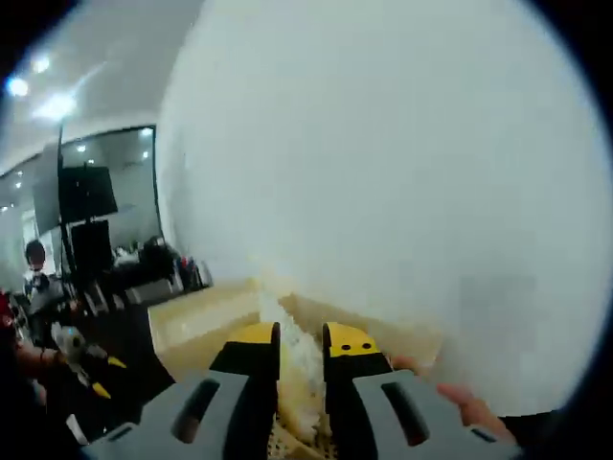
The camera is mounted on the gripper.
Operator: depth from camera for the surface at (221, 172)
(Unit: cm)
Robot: 41.3 cm
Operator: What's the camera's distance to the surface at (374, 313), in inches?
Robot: 7.9 in
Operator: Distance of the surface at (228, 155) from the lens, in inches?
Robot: 14.7 in
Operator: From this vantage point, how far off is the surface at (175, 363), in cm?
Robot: 16.3 cm
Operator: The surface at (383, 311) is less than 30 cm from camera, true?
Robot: yes
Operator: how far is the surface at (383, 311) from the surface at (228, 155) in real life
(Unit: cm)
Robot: 38.2 cm
